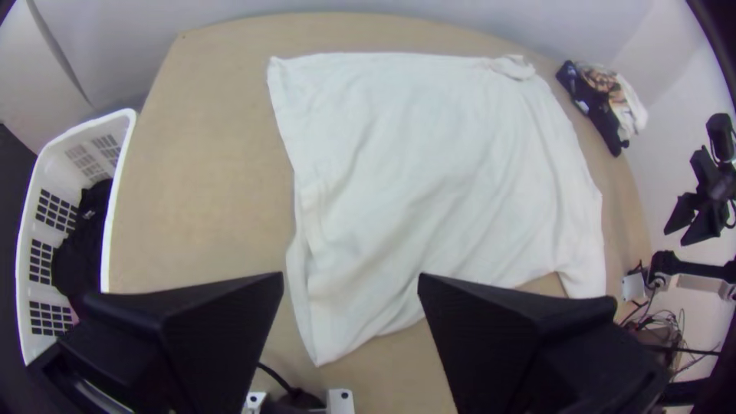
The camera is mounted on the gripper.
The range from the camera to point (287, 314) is 26.3 centimeters.
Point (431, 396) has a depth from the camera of 24.5 centimeters.
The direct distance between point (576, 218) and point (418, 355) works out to 36.6 centimeters.
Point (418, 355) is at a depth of 26.1 centimeters.
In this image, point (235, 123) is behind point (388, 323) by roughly 6.2 centimeters.
